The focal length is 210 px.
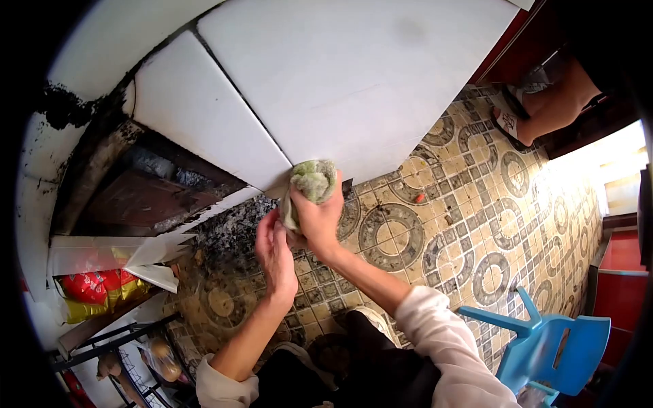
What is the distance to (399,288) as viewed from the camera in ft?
0.965

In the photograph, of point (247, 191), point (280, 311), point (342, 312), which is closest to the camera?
point (280, 311)

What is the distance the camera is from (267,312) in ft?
0.873

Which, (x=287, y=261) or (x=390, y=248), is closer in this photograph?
(x=287, y=261)

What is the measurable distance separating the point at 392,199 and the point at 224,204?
0.453 m

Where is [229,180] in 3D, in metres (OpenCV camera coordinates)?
(-0.159, -0.055, 0.284)

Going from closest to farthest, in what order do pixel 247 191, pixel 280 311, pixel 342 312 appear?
1. pixel 280 311
2. pixel 247 191
3. pixel 342 312

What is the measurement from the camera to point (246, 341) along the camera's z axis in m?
0.254

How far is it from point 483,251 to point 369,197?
445 millimetres

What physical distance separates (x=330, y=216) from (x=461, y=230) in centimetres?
50.0

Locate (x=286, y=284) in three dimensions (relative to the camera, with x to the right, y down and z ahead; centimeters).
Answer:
(-7.1, 9.7, 28.8)

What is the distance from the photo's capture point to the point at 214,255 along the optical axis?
602 millimetres

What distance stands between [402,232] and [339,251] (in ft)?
1.126

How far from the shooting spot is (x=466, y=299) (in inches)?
22.32

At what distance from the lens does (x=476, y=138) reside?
61.0cm

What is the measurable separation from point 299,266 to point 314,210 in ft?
1.123

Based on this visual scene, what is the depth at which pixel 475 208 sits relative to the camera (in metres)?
0.593

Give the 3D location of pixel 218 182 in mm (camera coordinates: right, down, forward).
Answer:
(-176, -52, 281)

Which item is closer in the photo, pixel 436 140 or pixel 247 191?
pixel 247 191

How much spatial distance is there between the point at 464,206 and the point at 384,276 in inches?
18.55

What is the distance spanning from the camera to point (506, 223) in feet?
1.913

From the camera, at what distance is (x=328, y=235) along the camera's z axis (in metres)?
0.304

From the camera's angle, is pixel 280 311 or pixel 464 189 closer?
pixel 280 311
